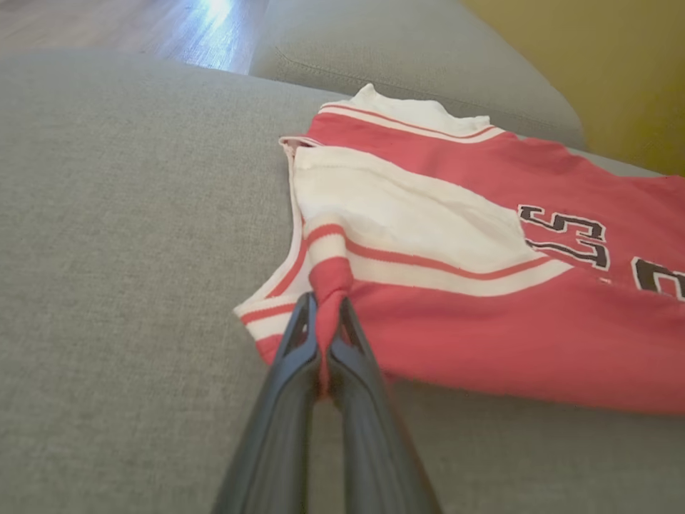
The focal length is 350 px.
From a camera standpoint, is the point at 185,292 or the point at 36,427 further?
the point at 185,292

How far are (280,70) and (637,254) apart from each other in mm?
457

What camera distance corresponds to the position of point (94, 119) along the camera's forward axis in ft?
0.703

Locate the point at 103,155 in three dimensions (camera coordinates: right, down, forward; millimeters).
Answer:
(-136, -58, 191)

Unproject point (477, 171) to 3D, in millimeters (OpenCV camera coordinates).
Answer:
(98, -62, 261)

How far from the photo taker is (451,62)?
553mm

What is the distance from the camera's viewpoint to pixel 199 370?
0.407 feet

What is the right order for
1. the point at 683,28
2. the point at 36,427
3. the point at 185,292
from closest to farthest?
the point at 36,427 → the point at 185,292 → the point at 683,28

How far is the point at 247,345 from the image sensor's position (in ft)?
0.442

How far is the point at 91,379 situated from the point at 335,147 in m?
0.179

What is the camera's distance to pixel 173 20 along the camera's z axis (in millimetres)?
1385

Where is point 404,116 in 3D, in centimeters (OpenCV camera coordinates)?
(5.3, -12.0, 30.5)

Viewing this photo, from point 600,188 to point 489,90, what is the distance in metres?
0.319

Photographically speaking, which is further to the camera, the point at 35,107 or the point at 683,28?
the point at 683,28

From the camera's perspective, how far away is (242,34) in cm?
144.9

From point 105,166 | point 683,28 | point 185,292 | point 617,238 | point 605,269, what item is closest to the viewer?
point 185,292

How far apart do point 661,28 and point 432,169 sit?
597 millimetres

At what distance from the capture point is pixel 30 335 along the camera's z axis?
0.117 m

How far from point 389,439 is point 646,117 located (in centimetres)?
72.4

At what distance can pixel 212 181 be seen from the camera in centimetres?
19.3

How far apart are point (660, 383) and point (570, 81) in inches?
29.22

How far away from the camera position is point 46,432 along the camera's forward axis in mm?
100

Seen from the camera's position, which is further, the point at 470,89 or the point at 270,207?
the point at 470,89
